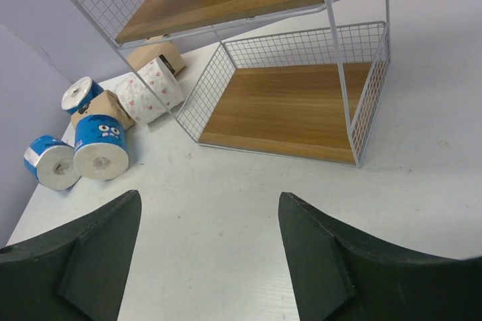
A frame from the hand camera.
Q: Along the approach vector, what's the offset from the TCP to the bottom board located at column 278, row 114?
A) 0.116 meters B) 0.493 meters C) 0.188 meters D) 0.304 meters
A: D)
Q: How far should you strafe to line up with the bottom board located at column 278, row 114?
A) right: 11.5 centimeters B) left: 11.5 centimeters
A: A)
